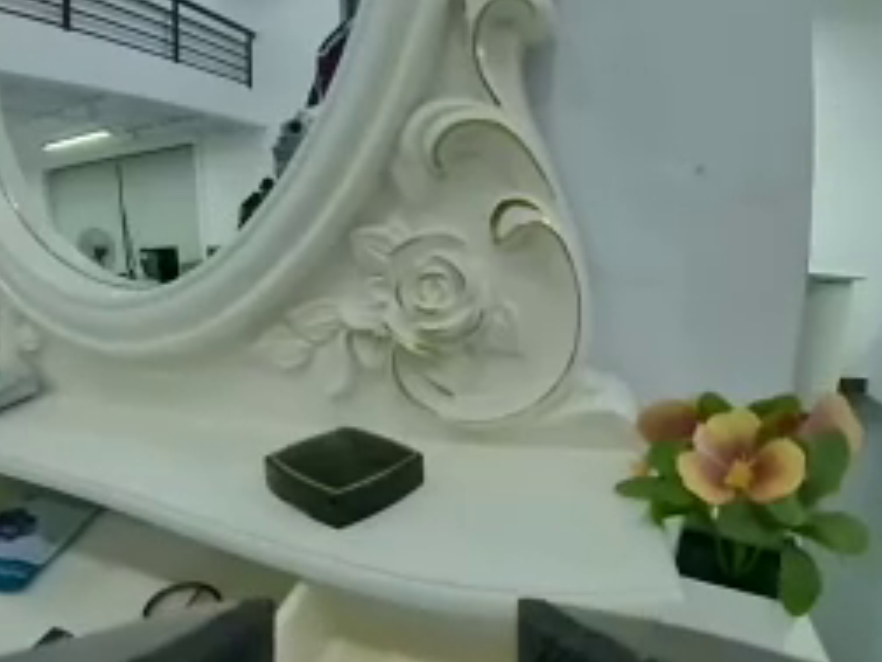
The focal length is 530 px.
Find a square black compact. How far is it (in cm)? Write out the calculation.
Pixel: (344, 474)
Endpoints: (267, 478), (421, 478)
Size in the image = 421 - 267 = 154 px
True size ≈ 8.0 cm
Depth = focal length * true size / size in the image = 530 * 8.0 / 154 = 27.5 cm
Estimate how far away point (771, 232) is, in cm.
27.8
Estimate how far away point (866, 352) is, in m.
2.444
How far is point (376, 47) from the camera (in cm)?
27.0
